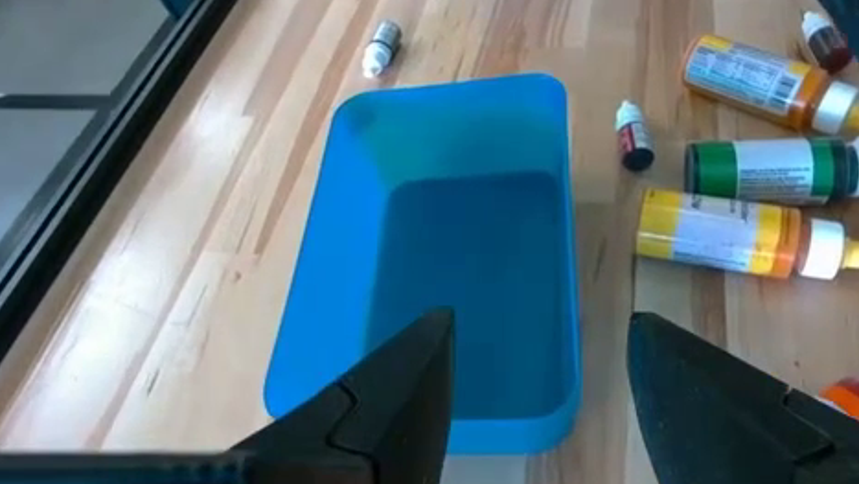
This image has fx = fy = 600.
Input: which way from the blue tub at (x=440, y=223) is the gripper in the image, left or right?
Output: right
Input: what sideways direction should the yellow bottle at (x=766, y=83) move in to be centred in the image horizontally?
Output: left
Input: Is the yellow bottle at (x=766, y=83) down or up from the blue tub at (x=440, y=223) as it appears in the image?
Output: up
